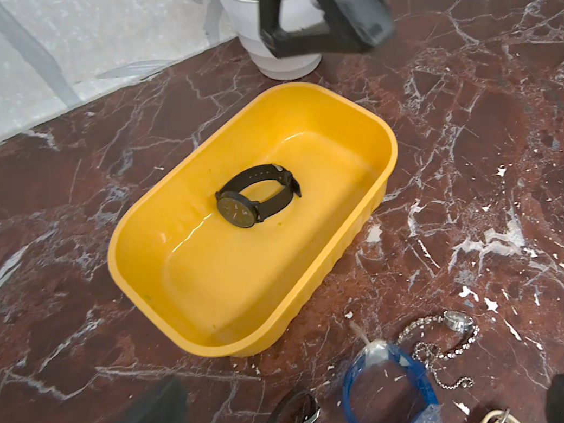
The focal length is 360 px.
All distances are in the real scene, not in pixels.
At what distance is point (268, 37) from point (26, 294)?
35.3 centimetres

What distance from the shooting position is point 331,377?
1.004 feet

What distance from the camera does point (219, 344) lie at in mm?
336

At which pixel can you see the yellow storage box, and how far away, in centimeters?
[234,282], 36.1 centimeters

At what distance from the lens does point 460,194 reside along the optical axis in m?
0.353

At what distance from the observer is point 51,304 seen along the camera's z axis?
401mm

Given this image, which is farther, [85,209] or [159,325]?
[85,209]

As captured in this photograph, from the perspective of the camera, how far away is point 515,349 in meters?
0.275

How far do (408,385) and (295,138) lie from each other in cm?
26.9

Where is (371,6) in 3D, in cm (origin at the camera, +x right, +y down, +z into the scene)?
(3.3, -7.2, 12.9)

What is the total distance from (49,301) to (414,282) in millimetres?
338

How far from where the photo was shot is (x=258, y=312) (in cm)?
34.2

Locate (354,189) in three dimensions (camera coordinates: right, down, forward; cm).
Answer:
(7.9, -2.2, 38.0)

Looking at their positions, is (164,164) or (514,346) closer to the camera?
(514,346)

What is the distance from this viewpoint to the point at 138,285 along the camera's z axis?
0.327 m

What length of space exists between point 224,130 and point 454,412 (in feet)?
1.008

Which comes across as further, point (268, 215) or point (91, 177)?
point (91, 177)

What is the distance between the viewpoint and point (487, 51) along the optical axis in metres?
0.444
